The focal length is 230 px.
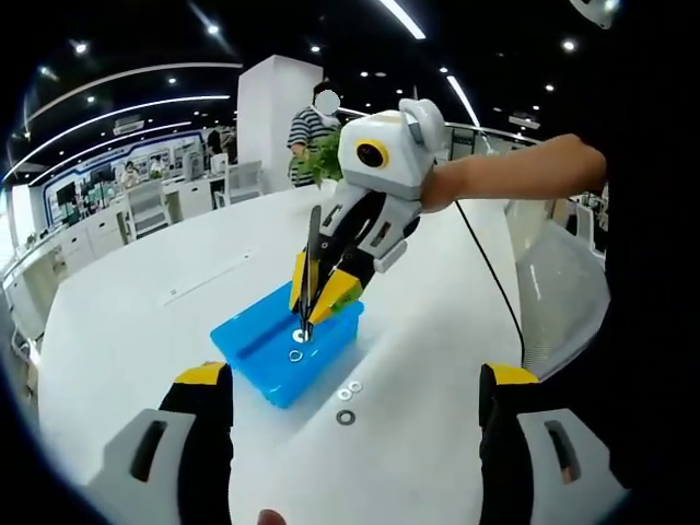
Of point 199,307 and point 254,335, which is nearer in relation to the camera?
point 254,335

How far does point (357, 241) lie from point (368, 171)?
0.193 feet

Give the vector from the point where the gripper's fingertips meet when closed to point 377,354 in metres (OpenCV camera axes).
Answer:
(0.026, 0.061, 0.170)

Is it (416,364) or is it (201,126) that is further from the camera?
(201,126)

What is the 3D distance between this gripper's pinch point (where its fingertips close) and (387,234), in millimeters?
107

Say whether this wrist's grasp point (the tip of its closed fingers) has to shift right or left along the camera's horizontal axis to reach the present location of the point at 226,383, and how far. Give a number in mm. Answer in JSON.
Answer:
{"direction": "left", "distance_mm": 62}

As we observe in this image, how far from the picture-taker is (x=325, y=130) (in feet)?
4.806

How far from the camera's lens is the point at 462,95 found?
3468 millimetres

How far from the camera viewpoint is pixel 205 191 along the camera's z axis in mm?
2077

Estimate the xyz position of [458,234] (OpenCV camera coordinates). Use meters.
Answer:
(0.340, -0.094, 0.700)

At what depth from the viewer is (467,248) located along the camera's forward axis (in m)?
0.603

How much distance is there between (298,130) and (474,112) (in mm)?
4939

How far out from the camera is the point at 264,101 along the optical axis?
8.279 ft

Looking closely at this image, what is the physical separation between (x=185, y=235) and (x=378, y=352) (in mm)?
753

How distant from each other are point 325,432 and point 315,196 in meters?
1.066

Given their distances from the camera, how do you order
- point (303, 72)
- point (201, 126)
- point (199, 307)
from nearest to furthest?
1. point (199, 307)
2. point (303, 72)
3. point (201, 126)

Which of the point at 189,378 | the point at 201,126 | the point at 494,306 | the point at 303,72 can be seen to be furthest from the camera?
the point at 201,126

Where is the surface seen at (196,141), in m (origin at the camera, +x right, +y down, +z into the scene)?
(-3.736, -2.869, 3.928)

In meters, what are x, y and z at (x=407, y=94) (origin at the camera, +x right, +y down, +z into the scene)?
(1.138, -3.662, 3.946)

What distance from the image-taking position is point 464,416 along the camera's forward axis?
195 mm

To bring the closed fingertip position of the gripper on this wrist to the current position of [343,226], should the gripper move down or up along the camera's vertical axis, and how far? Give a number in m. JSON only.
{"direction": "up", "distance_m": 0.091}

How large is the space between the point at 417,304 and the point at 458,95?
17.175 ft

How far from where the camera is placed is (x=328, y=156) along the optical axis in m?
0.732

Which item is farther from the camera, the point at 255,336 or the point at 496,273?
the point at 496,273

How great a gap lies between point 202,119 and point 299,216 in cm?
552.7

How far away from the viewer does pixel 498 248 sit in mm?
616

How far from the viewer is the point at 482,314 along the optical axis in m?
0.352
